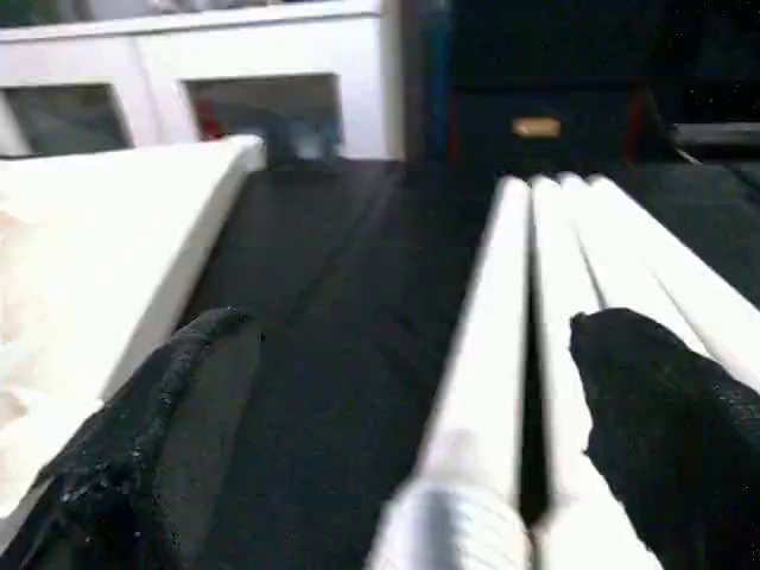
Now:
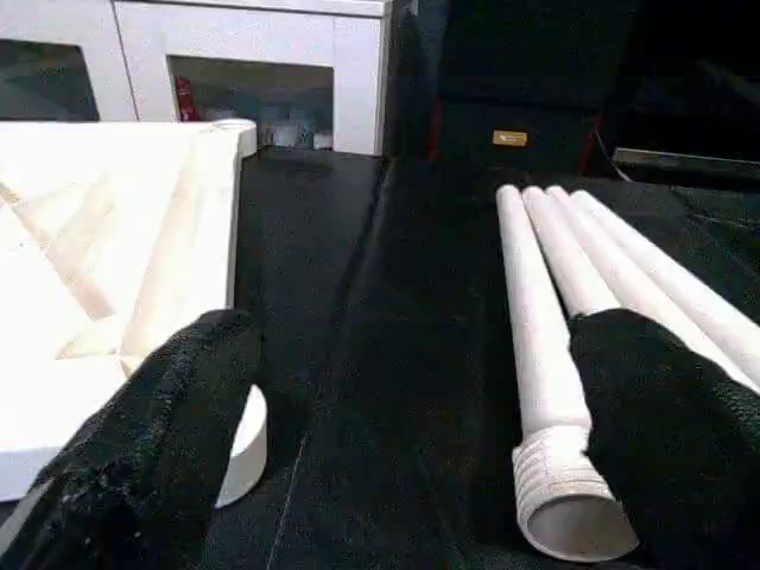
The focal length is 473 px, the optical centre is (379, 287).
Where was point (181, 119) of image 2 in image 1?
[201, 140]
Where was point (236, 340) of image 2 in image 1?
on the gripper
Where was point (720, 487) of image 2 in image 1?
on the gripper
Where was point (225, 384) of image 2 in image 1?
on the gripper
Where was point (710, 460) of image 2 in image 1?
on the gripper
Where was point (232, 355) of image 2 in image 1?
on the gripper
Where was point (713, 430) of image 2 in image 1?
on the gripper
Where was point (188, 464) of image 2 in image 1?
on the gripper
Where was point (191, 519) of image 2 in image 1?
on the gripper
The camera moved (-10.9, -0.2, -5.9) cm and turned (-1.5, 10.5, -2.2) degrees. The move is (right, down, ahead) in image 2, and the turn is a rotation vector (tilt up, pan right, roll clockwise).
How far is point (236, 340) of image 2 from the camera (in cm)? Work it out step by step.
Same point in image 1: it moves with the camera, so can't triangulate
Depth ≈ 8.9 cm
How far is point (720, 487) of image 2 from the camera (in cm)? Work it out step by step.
Same point in image 1: it moves with the camera, so can't triangulate
Depth ≈ 6.1 cm
